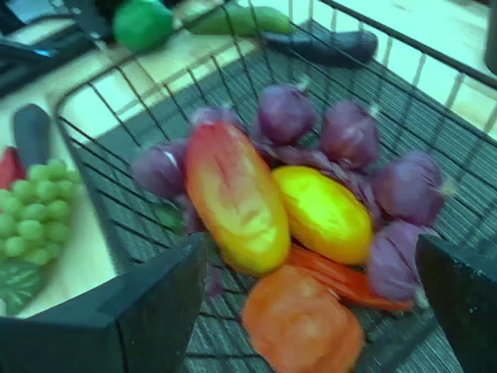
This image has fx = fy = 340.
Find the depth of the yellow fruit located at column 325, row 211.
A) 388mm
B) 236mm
B
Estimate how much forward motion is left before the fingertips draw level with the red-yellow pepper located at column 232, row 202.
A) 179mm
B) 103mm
B
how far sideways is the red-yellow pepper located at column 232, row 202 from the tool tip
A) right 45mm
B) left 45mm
B
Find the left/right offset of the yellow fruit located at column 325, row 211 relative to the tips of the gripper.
right 17mm
